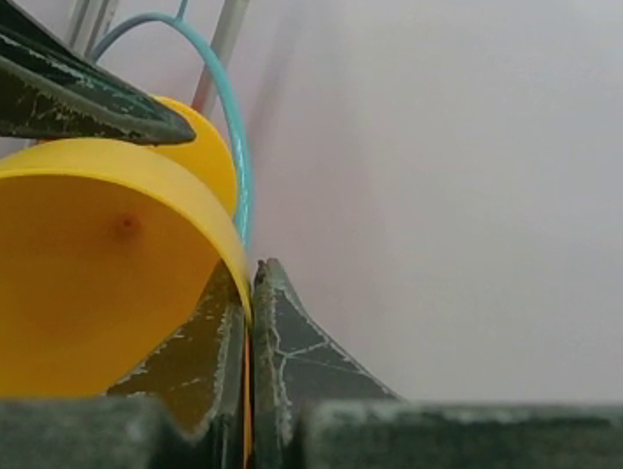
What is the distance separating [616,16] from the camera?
1.735 ft

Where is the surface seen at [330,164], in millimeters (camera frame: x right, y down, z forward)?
(18, -67, 650)

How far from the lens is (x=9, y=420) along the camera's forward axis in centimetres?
3.3

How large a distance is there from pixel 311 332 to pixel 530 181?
0.500m

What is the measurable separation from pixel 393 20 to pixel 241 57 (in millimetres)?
166

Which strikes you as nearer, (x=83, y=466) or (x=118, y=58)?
(x=83, y=466)

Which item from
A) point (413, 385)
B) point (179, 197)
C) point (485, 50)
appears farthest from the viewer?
point (413, 385)

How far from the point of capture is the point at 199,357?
90 millimetres

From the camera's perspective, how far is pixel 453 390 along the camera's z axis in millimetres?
607

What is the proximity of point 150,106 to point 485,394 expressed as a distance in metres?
0.473

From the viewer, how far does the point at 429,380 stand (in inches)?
24.26

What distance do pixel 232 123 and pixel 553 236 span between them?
28.0 centimetres

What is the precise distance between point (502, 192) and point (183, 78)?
0.351m

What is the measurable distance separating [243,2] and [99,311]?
47.0 cm

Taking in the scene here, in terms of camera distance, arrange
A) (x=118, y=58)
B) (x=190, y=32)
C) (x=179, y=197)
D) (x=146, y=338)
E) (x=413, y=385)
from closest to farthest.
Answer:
(x=179, y=197) < (x=146, y=338) < (x=190, y=32) < (x=413, y=385) < (x=118, y=58)

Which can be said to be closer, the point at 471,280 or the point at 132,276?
the point at 132,276

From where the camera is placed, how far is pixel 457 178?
59.4 cm

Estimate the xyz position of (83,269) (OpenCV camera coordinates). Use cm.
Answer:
(-5.5, 0.8, 16.1)

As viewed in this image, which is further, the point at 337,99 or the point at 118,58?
the point at 118,58

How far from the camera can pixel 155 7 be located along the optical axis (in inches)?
29.00

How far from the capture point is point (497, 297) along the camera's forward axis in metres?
0.585

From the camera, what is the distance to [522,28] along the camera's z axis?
56.1 cm

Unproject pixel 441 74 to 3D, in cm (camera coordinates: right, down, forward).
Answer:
(11.2, -13.8, 59.6)
